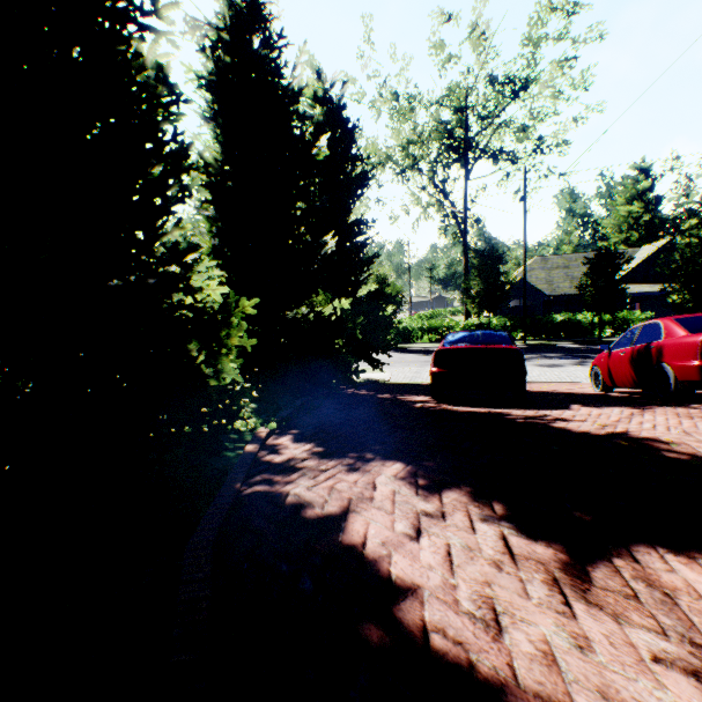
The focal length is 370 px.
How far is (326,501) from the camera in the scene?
3.24m

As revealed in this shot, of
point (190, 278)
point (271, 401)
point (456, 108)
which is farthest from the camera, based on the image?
point (456, 108)

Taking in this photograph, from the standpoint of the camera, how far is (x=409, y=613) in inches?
78.7

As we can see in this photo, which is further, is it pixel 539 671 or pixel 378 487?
pixel 378 487

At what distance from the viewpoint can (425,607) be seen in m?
2.03

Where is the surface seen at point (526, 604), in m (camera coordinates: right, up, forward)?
(0.96, -1.39, 2.01)

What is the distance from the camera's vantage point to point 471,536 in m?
2.63

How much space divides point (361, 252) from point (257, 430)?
10.8 metres

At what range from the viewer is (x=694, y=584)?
2063mm

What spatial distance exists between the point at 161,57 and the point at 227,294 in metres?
4.92

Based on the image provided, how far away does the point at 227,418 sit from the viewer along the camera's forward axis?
17.7 ft

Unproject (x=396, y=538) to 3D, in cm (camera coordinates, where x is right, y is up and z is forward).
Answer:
(32, -136, 266)

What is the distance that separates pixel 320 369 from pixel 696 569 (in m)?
8.40

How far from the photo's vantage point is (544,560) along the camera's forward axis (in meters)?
2.34

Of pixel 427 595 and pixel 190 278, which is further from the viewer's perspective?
pixel 190 278

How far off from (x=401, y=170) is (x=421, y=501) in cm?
3050

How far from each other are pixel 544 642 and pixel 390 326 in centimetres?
1270

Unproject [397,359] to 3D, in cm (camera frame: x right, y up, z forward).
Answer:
(287, -55, 2306)

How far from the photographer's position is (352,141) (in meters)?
14.0

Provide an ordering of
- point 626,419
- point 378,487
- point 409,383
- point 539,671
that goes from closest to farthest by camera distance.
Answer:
point 539,671, point 378,487, point 626,419, point 409,383

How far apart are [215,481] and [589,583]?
3258 millimetres

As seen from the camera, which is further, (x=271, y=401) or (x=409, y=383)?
(x=409, y=383)

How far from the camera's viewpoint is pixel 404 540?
103 inches
